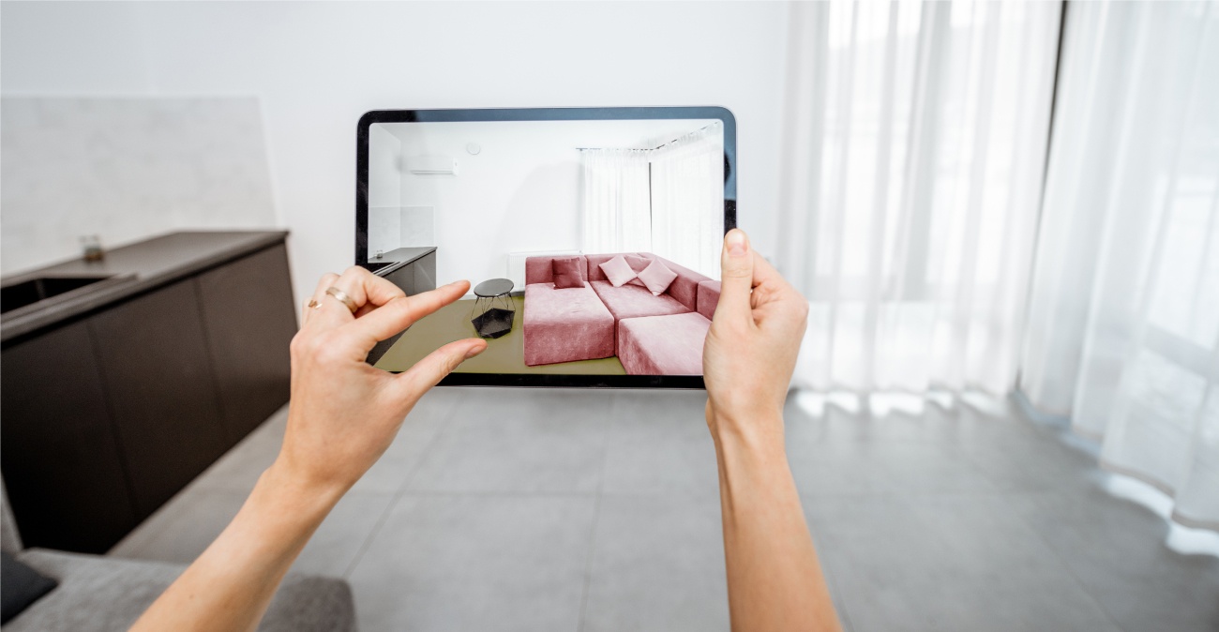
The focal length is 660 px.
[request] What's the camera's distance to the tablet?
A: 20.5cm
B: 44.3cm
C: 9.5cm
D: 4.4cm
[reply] B
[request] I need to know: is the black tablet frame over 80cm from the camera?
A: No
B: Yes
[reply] A
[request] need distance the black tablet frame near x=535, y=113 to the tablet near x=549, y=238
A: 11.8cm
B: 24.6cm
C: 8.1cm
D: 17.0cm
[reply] C
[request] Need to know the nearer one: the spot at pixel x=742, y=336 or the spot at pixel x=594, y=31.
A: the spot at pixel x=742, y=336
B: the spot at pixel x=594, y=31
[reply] A
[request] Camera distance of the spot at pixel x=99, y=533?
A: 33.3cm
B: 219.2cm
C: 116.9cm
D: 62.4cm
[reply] D
